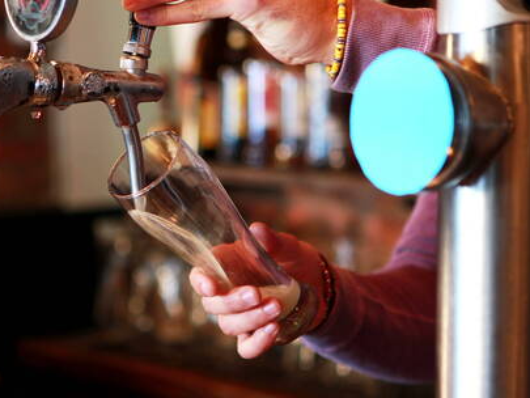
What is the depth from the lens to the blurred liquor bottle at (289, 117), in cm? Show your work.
Edge pixels: (295, 69), (288, 166)
Real size parallel to the image plane ~ 22.4 cm
Apparent size = sqrt((295 - 288)**2 + (166 - 69)**2) = 97 px
Focal length ~ 990 px
Distance = focal length * real size / apparent size = 990 * 22.4 / 97 = 228.6 cm
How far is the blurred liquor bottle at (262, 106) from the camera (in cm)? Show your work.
Edge pixels: (261, 59), (262, 166)
Real size parallel to the image plane ~ 25.0 cm
Apparent size = sqrt((262 - 261)**2 + (166 - 59)**2) = 107 px
Distance = focal length * real size / apparent size = 990 * 25.0 / 107 = 231.3 cm
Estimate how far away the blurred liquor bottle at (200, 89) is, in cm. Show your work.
Edge pixels: (217, 19), (206, 159)
Real size parallel to the image plane ~ 35.0 cm
Apparent size = sqrt((217 - 206)**2 + (159 - 19)**2) = 140 px
Distance = focal length * real size / apparent size = 990 * 35.0 / 140 = 247.5 cm
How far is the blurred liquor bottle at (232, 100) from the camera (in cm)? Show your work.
Edge pixels: (235, 23), (230, 162)
Real size parallel to the image plane ~ 33.2 cm
Apparent size = sqrt((235 - 230)**2 + (162 - 23)**2) = 139 px
Distance = focal length * real size / apparent size = 990 * 33.2 / 139 = 236.5 cm
